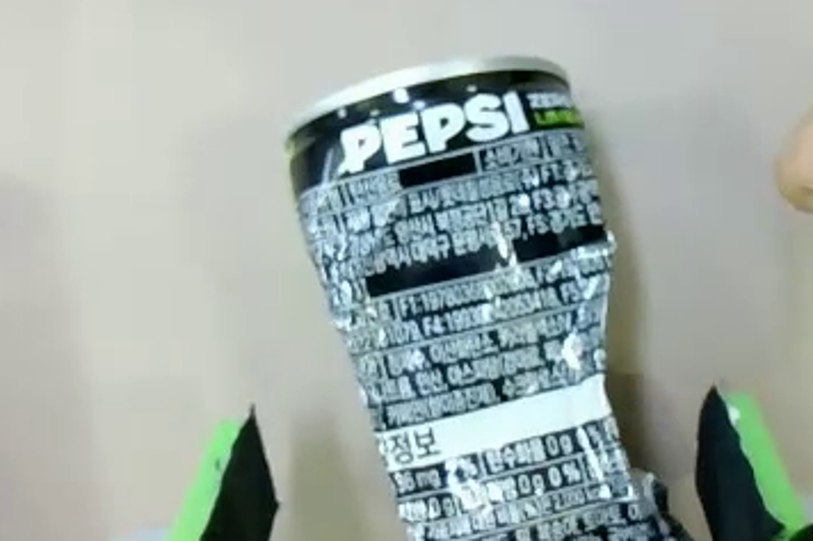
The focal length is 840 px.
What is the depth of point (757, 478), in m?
0.11
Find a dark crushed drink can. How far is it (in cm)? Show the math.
Position in the image: (457, 238)
Endpoints: (374, 430), (604, 361)
Size in the image = sqrt((604 - 374)^2 + (430 - 361)^2) = 240 px
Physical size ≈ 3.5 cm
Depth = focal length * physical size / size in the image = 840 * 3.5 / 240 = 12.2 cm
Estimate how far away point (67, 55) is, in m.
0.19
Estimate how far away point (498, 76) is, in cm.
12.1
